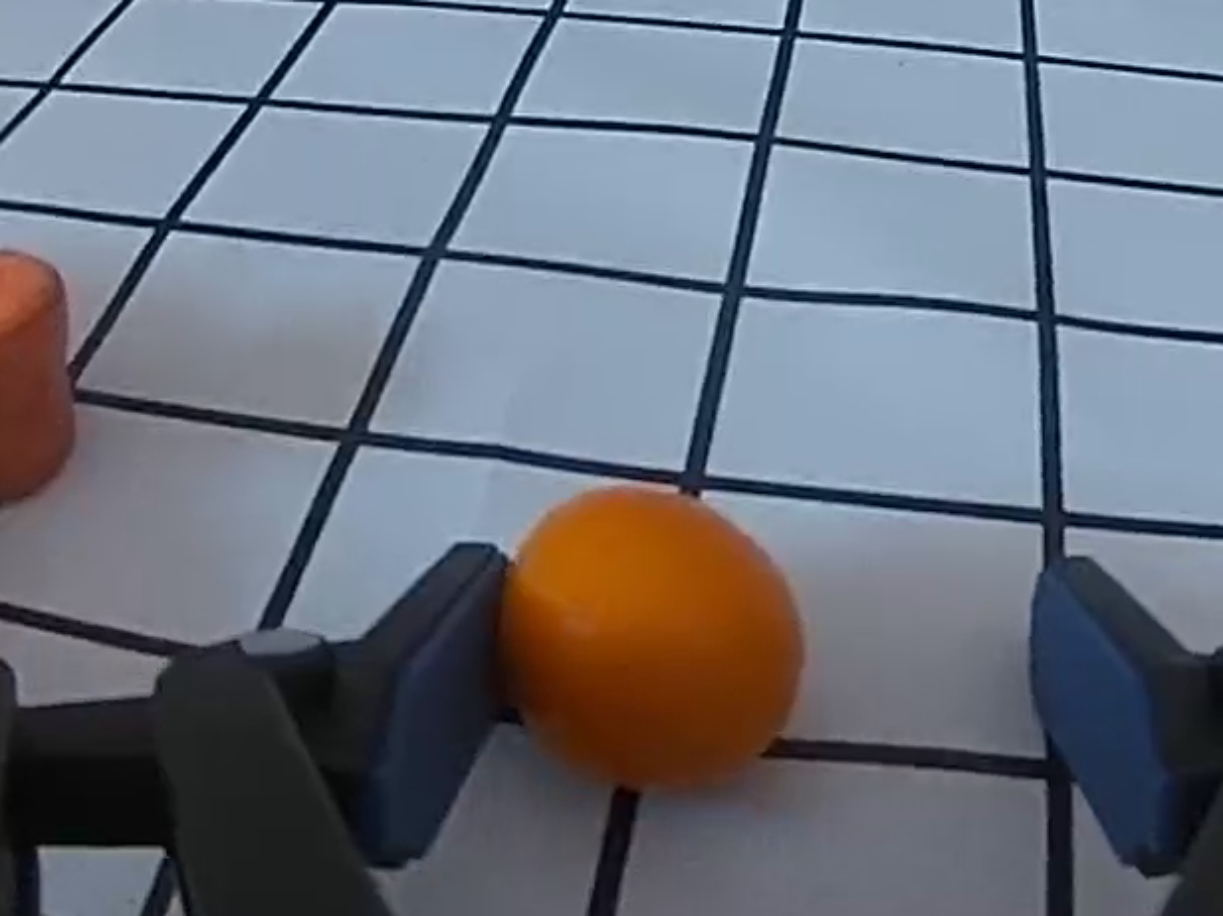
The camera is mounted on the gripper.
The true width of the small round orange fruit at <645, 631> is 28 millimetres.
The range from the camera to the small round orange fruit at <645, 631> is 128 millimetres.
